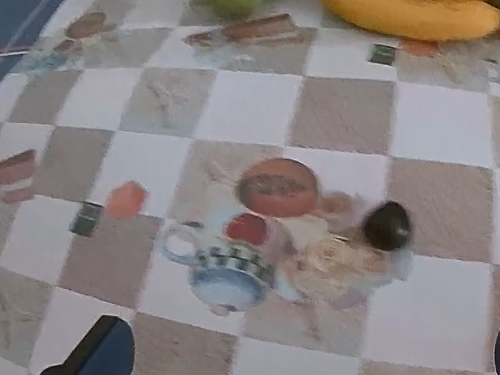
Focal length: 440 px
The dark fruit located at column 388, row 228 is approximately 2.7 centimeters in width.
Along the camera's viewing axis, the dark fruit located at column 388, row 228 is 23.2 centimeters out.
